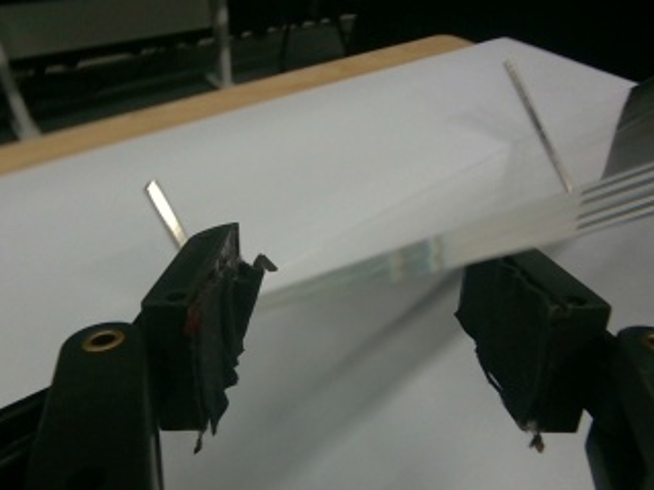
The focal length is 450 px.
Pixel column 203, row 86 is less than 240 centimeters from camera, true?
Yes
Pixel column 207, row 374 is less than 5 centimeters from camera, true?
No
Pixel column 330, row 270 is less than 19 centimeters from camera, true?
No
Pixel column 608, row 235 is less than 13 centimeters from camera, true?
No
